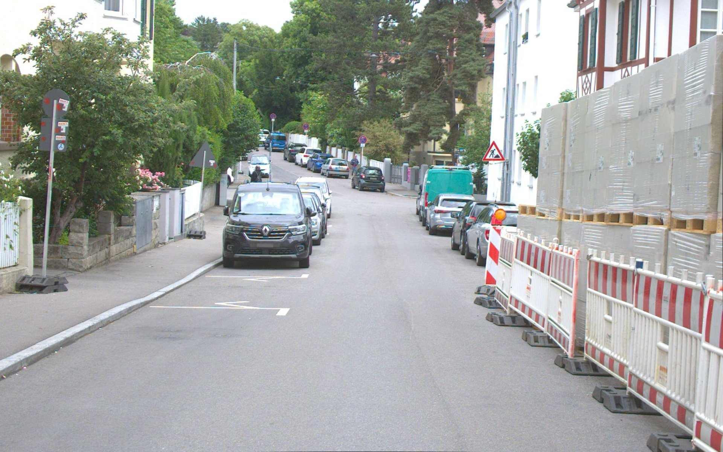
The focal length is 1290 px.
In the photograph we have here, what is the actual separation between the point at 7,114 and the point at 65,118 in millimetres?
2556

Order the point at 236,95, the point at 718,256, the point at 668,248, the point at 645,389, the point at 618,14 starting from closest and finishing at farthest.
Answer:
1. the point at 718,256
2. the point at 645,389
3. the point at 668,248
4. the point at 618,14
5. the point at 236,95

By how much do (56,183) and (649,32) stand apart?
1556 cm

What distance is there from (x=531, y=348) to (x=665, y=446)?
19.3 ft

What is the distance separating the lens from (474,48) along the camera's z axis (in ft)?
261

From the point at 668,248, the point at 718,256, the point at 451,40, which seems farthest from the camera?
the point at 451,40

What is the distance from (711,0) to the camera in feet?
97.1

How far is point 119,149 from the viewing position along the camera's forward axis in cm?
2273

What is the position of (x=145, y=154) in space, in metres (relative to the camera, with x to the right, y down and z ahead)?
(-3.82, -1.18, 23.06)

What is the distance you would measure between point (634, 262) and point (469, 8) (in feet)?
233

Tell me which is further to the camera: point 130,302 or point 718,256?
point 130,302

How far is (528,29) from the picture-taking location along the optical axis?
52925 millimetres

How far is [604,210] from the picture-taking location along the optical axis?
42.8 ft

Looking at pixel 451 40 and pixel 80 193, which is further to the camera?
pixel 451 40

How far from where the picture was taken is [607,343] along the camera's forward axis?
11155 mm

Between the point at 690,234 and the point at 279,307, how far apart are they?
356 inches

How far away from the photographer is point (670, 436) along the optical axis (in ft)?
28.6

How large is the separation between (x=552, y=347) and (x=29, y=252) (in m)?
8.45

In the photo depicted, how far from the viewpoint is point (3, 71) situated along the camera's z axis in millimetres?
23634

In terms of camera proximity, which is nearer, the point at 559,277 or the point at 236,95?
the point at 559,277

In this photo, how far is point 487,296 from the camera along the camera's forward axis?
67.8 feet

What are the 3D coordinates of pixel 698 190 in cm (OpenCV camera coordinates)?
(245, -22, 931)

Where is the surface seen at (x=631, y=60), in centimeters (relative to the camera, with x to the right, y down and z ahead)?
(699, -411, 3307)
